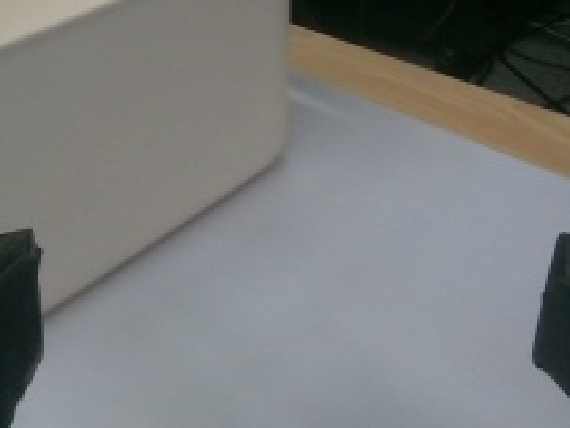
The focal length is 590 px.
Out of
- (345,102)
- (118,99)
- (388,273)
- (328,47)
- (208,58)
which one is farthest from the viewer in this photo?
(328,47)

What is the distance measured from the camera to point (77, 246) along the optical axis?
0.279 m

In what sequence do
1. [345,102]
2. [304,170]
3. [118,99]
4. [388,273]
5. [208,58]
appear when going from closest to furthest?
[118,99], [208,58], [388,273], [304,170], [345,102]

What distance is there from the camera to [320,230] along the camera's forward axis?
34.2 centimetres

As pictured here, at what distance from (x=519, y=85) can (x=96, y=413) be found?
5.367ft

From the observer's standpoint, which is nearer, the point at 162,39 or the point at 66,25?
the point at 66,25

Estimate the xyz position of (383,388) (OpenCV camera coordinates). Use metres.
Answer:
(0.043, 0.078, 0.266)

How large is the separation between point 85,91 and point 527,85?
162.5 centimetres

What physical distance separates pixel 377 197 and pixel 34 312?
0.958ft

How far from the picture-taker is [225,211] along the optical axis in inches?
13.96

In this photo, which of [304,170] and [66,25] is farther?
[304,170]

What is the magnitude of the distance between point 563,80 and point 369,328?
1609 millimetres

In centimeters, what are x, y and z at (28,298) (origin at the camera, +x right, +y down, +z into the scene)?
(-3.7, 1.2, 8.3)

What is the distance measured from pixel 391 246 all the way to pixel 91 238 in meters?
0.160

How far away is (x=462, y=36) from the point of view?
1.621 metres

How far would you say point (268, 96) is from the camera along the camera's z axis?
13.20 inches

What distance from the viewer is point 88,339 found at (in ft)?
0.933

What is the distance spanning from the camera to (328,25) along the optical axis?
5.144ft

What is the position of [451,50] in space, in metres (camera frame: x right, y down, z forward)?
(0.447, -0.445, 1.677)

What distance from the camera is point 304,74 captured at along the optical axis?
472mm

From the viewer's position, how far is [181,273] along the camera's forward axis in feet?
1.041

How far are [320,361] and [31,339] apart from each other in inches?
8.08

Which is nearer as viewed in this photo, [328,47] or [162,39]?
[162,39]
